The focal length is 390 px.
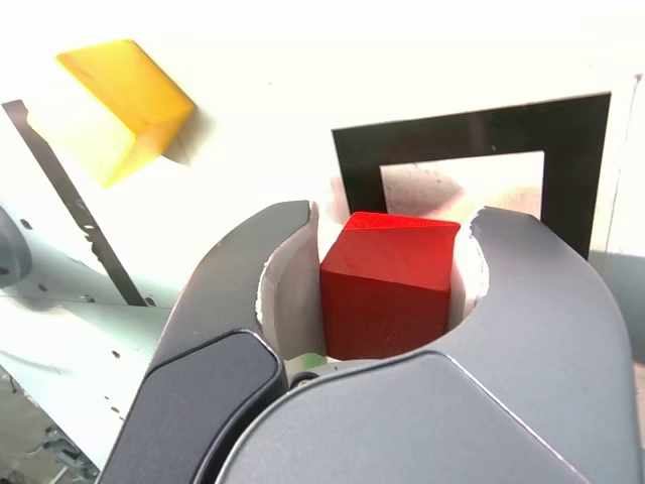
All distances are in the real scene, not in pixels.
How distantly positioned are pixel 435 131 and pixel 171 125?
0.368 ft

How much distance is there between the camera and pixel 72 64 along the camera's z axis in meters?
0.144

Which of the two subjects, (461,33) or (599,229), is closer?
(461,33)

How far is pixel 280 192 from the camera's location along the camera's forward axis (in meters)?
0.191

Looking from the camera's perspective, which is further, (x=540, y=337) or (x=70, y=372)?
(x=70, y=372)

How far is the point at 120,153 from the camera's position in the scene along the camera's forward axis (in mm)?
156

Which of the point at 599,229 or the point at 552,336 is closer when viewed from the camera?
the point at 552,336

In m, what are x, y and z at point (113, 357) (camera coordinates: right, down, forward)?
(-0.186, 0.103, 0.352)

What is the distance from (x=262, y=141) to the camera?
17.9 cm

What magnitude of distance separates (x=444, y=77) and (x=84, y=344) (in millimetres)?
371

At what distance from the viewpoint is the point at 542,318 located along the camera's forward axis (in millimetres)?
68

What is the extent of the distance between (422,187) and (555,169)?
4.9 centimetres

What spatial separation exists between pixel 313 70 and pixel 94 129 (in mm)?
89

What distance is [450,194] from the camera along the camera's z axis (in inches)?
6.42

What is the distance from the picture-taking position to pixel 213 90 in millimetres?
173

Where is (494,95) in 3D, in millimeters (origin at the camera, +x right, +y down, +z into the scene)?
(62, -52, 138)

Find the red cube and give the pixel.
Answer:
(388,284)

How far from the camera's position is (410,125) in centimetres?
15.4
